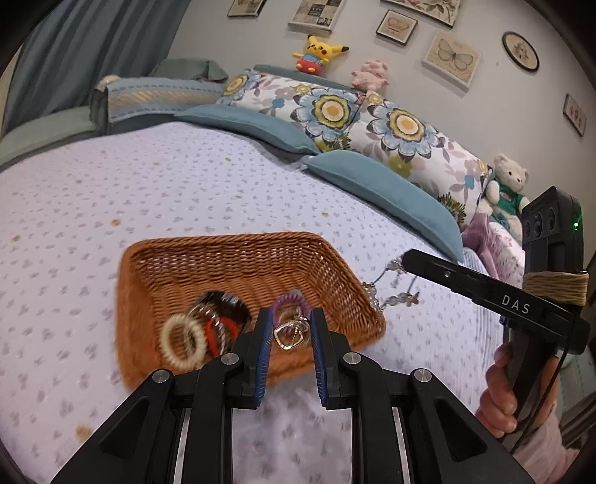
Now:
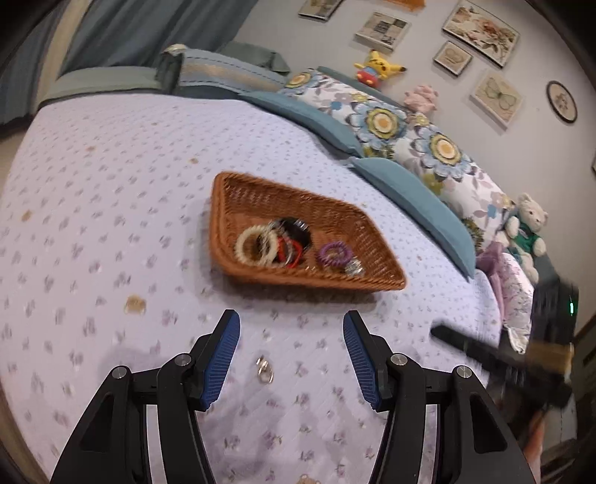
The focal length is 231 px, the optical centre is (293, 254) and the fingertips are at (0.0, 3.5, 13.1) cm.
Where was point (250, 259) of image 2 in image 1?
[180, 358]
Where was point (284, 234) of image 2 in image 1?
[213, 316]
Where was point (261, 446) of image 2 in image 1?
out of view
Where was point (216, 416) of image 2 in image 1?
out of view
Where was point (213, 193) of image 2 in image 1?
[120, 282]
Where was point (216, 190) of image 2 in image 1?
[122, 278]
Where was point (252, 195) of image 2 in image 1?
[175, 260]
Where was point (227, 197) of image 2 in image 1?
[143, 273]
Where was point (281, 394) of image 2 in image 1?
out of view
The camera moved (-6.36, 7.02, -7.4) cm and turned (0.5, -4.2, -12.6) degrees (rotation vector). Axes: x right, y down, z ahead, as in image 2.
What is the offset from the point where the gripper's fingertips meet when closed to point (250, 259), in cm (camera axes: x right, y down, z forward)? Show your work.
Match in image 1: (180, 358)
Lens distortion: too large to triangulate
Depth ≈ 28.1 cm
Right of the camera = (x - centre x) × depth / focal length = (250 - 293) × 28.1 / 231 = -5.2 cm
Down from the camera = (y - centre y) × depth / focal length = (259 - 254) × 28.1 / 231 = 0.6 cm
From the fingertips = (right, down, depth) - fingertips = (-5.2, 0.6, 28.1) - (0.0, 3.5, 13.1) = (-5.2, -2.9, 15.0) cm
Would the fingertips close on that exact spot? no
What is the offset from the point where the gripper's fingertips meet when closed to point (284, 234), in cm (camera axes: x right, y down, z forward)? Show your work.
Match in image 1: (213, 316)
Lens distortion: small
Without the rotation = (213, 316) rotated by (-0.5, 4.2, 12.6) degrees = (220, 300)
Parallax in y = 300 - 234 = 66 px
Pixels from centre = 300 - 254 = 46 px
Depth = (focal length × move down - pixels from centre × move ahead) / parallax = (231 × 7.02 - 46 × (-7.4)) / 66 = (1621.62 - (-340.4)) / 66 = 1962.02 / 66 = 29.7 cm
Right of the camera = (x - centre x) × depth / focal length = (284 - 293) × 29.7 / 231 = -1.2 cm
Down from the camera = (y - centre y) × depth / focal length = (234 - 254) × 29.7 / 231 = -2.6 cm
From the fingertips = (right, down, depth) - fingertips = (-1.2, -2.6, 29.7) - (0.0, 3.5, 13.1) = (-1.2, -6.1, 16.6) cm
Would the fingertips close on that exact spot? no
